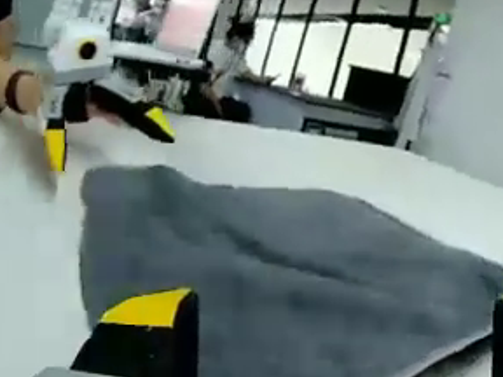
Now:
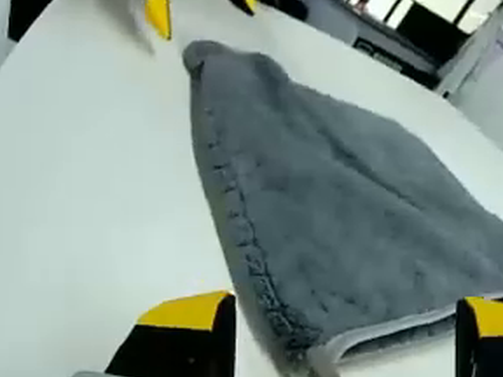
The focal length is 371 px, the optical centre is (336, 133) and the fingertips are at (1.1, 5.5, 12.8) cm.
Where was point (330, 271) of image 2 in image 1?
out of view
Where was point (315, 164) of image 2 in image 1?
[211, 268]
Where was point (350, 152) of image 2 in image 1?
[254, 240]
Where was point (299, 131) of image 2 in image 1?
[190, 234]
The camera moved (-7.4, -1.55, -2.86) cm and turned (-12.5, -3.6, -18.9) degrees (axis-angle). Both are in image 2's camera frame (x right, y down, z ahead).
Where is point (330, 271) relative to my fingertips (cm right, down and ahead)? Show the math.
Match in image 1: out of view, so can't triangulate
Depth ≈ 19.6 cm
Right of the camera ≈ -0.3 cm
Down from the camera ≈ 7.6 cm
From the fingertips = (right, down, depth) − fingertips = (-0.3, 7.6, 19.6) − (1.1, 5.5, 12.8) = (-1.4, 2.1, 6.8) cm
Is that point where the fingertips would close? no
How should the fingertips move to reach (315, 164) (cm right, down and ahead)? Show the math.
Match in image 1: (211, 268)
Lens distortion: too large to triangulate
Depth ≈ 27.5 cm
Right of the camera = (x − centre x) × depth / focal length = (315 − 336) × 27.5 / 371 = -1.6 cm
Down from the camera = (y − centre y) × depth / focal length = (164 − 133) × 27.5 / 371 = 2.3 cm
From the fingertips = (right, down, depth) − fingertips = (-1.6, 2.3, 27.5) − (1.1, 5.5, 12.8) = (-2.7, -3.2, 14.7) cm
Is that point where the fingertips would close? no
